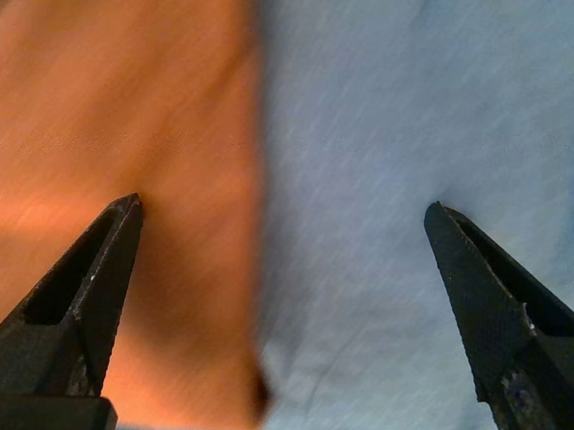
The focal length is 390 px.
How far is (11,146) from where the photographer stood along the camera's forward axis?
11.6 centimetres

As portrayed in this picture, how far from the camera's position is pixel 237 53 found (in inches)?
4.51

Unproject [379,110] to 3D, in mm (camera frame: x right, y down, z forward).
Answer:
(27, -31, 119)

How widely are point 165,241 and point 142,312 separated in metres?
0.028

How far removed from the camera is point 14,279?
130 millimetres

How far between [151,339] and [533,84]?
14.6 cm

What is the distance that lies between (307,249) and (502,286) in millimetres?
63

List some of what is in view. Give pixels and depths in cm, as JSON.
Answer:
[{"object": "brown cloth", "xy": [48, 149], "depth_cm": 11.7}]

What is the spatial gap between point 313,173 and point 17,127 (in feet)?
0.315

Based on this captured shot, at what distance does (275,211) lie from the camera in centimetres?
13.1

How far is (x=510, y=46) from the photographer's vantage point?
113 mm

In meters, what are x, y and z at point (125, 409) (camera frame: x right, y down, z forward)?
(-0.062, 0.075, 0.141)

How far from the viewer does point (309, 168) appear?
0.414 feet

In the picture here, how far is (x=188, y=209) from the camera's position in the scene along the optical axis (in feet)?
0.409

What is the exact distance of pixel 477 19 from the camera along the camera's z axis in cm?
11.1
